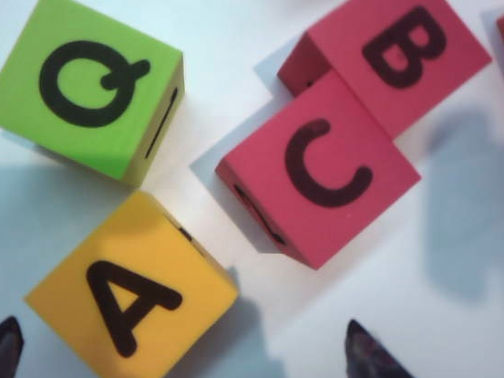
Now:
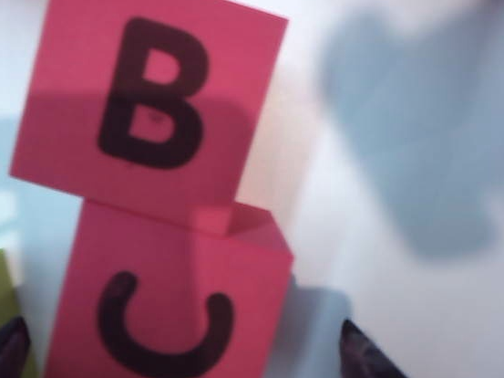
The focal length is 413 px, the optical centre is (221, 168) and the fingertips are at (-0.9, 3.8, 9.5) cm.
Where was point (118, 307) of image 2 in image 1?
[309, 138]
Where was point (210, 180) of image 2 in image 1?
[408, 106]
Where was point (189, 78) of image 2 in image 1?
[430, 49]
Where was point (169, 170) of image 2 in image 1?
[390, 86]
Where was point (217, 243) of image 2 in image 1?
[386, 141]
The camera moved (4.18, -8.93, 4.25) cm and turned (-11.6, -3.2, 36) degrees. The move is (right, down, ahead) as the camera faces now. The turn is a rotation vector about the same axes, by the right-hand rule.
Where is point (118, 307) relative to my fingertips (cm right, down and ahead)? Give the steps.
Same point in image 1: (309, 138)
Lens distortion: small
With the camera's turn undone = (309, 138) rotated by (11.6, 3.2, -36) degrees = (274, -1)
Shift in y = -1 - 307 = -308 px
Pixels from centre = -1 - 168 = -169 px
Depth = (focal length · move down - pixels from centre · move ahead) / shift = (413 · (-8.93) - (-169) · 4.25) / (-308) = (-3688.09 - (-718.25)) / (-308) = -2969.84 / (-308) = 9.6 cm
Right of the camera = (x - centre x) · depth / focal length = (118 - 221) · 9.6 / 413 = -2.4 cm
Down from the camera = (y - centre y) · depth / focal length = (307 - 168) · 9.6 / 413 = 3.2 cm
Offset = (right, down, depth) - fingertips = (-2.4, 3.2, 9.6) - (-0.9, 3.8, 9.5) = (-1.5, -0.6, 0.1) cm
Between the fingers? yes
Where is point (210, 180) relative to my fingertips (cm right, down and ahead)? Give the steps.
Same point in image 1: (408, 106)
Lens distortion: small
With the camera's turn undone = (408, 106) rotated by (11.6, 3.2, -36) degrees = (344, -100)
Shift in y = -100 - 180 = -280 px
Pixels from centre = -100 - 168 = -268 px
Depth = (focal length · move down - pixels from centre · move ahead) / shift = (413 · (-8.93) - (-268) · 4.25) / (-280) = (-3688.09 - (-1139)) / (-280) = -2549.09 / (-280) = 9.1 cm
Right of the camera = (x - centre x) · depth / focal length = (210 - 221) · 9.1 / 413 = -0.2 cm
Down from the camera = (y - centre y) · depth / focal length = (180 - 168) · 9.1 / 413 = 0.3 cm
Offset = (right, down, depth) - fingertips = (-0.2, 0.3, 9.1) - (-0.9, 3.8, 9.5) = (0.7, -3.5, -0.4) cm
Between the fingers? no
